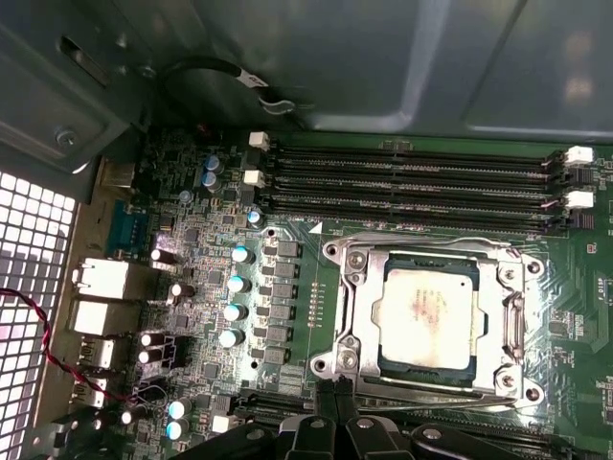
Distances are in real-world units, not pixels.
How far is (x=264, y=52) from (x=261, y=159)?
0.166 ft

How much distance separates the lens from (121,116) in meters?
0.159

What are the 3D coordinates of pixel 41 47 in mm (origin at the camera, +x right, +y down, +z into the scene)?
(-83, -59, 118)

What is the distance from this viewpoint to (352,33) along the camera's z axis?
135 mm

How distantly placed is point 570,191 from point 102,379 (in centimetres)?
23.2

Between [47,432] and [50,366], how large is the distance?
0.029 m

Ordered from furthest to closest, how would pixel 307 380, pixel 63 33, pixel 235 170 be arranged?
pixel 235 170 > pixel 307 380 > pixel 63 33

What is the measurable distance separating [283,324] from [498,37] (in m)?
0.146

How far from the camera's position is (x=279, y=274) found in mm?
185

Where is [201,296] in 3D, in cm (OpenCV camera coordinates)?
(-5.3, 3.1, 19.5)

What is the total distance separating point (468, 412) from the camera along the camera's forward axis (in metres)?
0.167

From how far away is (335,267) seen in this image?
188 millimetres

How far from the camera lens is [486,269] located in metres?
0.172

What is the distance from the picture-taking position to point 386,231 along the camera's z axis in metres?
0.188

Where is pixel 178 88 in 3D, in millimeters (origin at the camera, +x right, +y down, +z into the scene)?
(-58, -68, 174)

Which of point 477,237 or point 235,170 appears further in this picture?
point 235,170

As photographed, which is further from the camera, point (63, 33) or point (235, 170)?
point (235, 170)

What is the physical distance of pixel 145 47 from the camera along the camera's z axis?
5.90 inches

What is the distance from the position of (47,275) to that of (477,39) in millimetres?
191

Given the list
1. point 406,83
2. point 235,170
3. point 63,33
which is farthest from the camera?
point 235,170

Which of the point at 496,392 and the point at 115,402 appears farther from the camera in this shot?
the point at 115,402

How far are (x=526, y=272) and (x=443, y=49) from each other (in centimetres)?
10.7

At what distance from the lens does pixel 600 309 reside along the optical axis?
0.552 feet
